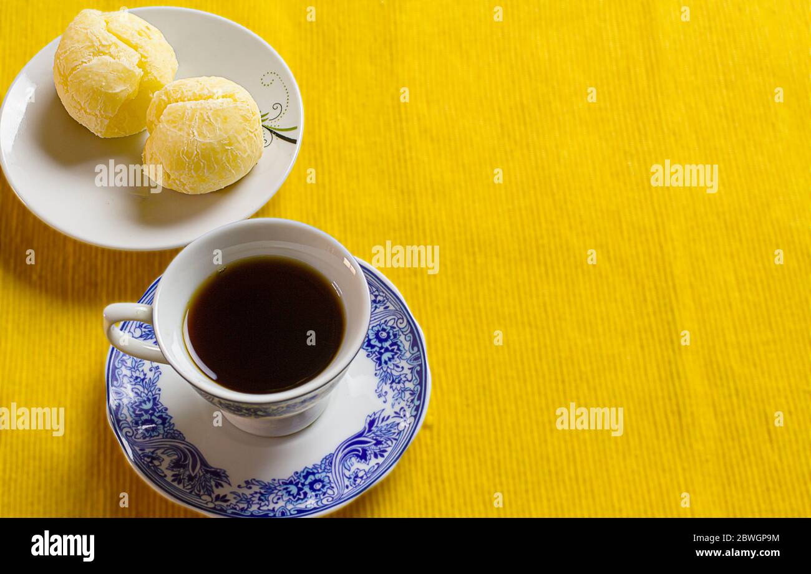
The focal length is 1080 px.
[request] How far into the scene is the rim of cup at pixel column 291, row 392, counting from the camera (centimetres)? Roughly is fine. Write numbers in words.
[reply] forty-one centimetres
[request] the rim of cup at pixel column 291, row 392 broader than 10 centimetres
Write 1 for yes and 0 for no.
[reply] 0
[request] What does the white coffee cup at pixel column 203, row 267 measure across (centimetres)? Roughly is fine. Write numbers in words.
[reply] nine centimetres
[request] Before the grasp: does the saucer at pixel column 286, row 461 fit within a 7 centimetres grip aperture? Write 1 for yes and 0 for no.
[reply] 0
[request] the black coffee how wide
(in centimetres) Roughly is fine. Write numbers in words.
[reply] seven centimetres
